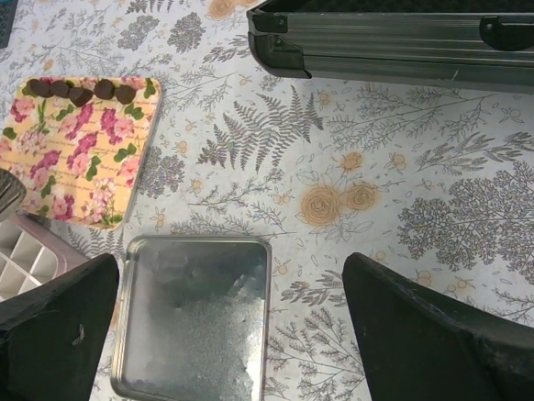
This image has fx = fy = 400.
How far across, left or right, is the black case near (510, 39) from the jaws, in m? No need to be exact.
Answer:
The lateral move that lines the hand up with the black case near (510, 39) is 0.15 meters right.
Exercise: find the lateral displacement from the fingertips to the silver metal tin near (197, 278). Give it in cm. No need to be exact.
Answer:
Compared with the fingertips, the silver metal tin near (197, 278) sits off to the side by 4 centimeters left.
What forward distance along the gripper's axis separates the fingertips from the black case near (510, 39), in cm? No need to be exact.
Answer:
The approach-axis offset between the TCP and the black case near (510, 39) is 13 centimeters.
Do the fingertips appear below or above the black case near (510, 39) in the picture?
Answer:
The fingertips appear below the black case near (510, 39) in the picture.
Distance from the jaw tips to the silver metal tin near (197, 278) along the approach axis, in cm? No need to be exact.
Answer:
Along the tool axis, the silver metal tin near (197, 278) sits beyond the tool tip by 15 centimeters.
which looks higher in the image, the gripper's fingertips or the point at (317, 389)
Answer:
The gripper's fingertips are higher in the image.
